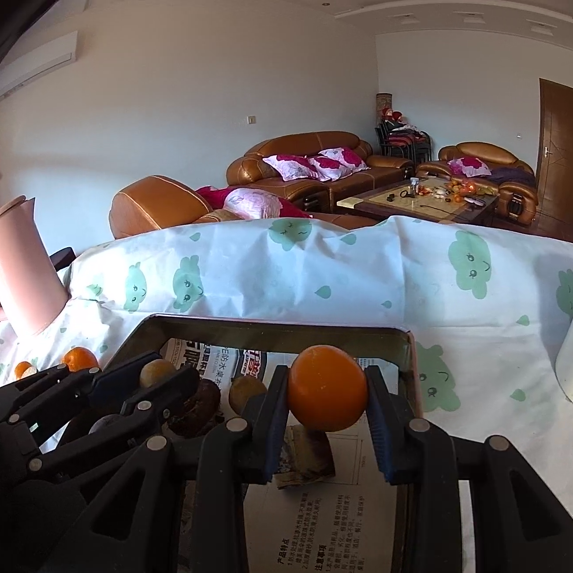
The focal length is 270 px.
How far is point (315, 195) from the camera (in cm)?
204.0
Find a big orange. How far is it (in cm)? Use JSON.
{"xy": [327, 392], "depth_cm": 9.7}
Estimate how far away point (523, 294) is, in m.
0.202
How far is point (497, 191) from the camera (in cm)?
231.7
